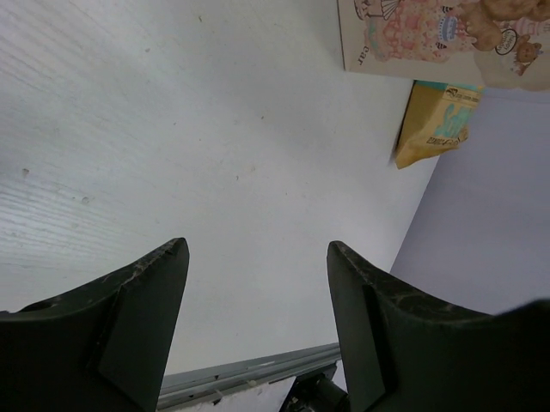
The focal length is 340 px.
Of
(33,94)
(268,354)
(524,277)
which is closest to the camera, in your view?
(33,94)

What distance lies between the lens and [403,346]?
0.064m

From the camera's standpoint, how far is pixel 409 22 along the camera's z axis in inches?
11.33

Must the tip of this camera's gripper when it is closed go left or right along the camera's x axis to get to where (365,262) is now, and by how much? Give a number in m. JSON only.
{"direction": "right", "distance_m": 0.038}

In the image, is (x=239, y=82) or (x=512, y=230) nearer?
(x=239, y=82)

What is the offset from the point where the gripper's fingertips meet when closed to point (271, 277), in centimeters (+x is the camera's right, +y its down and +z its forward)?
(0.9, 6.2, 24.1)

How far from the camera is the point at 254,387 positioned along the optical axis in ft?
1.465

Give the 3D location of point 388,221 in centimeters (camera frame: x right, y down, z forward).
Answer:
(24.2, 2.4, 67.7)

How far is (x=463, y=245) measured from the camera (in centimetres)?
81.6

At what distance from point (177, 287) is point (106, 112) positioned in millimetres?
113

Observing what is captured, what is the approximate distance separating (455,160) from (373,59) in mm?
663

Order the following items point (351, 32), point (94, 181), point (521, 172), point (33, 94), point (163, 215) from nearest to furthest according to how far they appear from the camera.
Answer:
1. point (33, 94)
2. point (94, 181)
3. point (163, 215)
4. point (351, 32)
5. point (521, 172)

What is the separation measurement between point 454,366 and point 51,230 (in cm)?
19.8

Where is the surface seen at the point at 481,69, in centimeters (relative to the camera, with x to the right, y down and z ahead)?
(17.8, -11.6, 27.8)

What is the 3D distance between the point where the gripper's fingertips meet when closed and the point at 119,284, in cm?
6.8

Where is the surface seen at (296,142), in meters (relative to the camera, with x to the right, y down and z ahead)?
(0.028, -0.067, 0.336)

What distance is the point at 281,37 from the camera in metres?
0.271

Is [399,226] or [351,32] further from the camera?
[399,226]

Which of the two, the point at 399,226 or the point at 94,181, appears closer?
the point at 94,181

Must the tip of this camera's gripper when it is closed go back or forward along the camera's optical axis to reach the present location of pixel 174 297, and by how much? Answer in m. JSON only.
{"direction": "back", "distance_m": 0.021}

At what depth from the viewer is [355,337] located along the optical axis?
0.101 meters

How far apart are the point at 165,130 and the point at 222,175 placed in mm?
66

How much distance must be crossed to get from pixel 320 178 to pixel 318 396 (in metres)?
0.436

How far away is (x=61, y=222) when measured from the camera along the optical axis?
0.186 metres

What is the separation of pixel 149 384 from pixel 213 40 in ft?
0.672

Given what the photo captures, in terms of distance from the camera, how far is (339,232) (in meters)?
0.499

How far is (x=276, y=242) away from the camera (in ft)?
1.216
